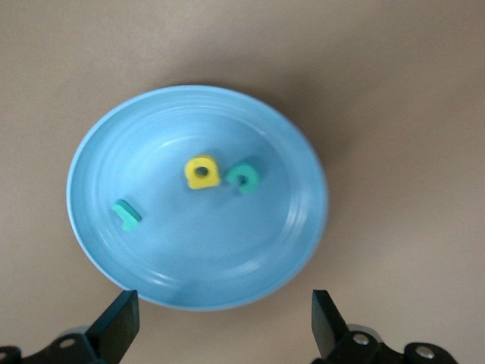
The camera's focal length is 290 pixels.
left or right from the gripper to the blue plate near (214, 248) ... left
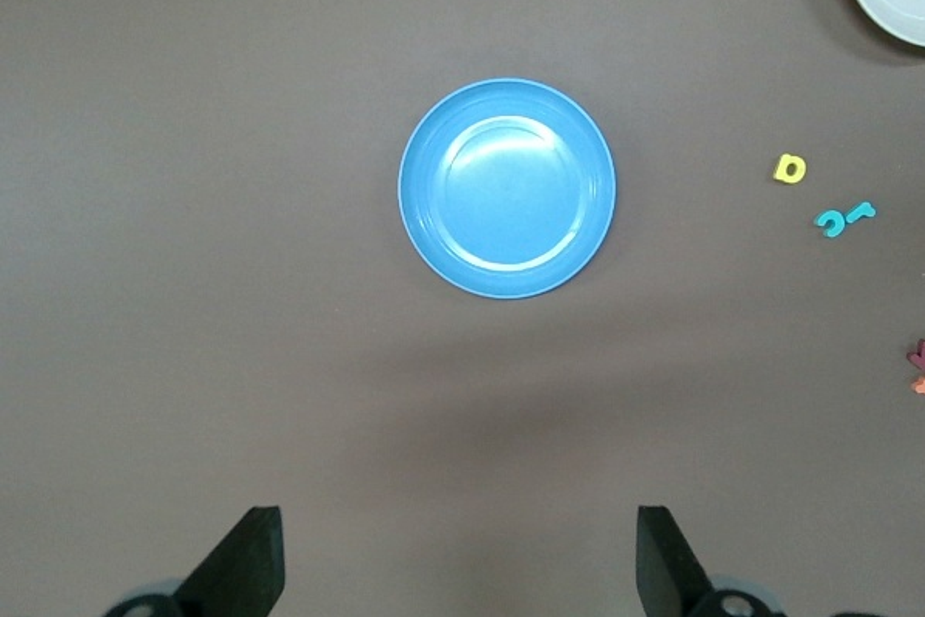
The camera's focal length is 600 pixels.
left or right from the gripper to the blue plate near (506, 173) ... right
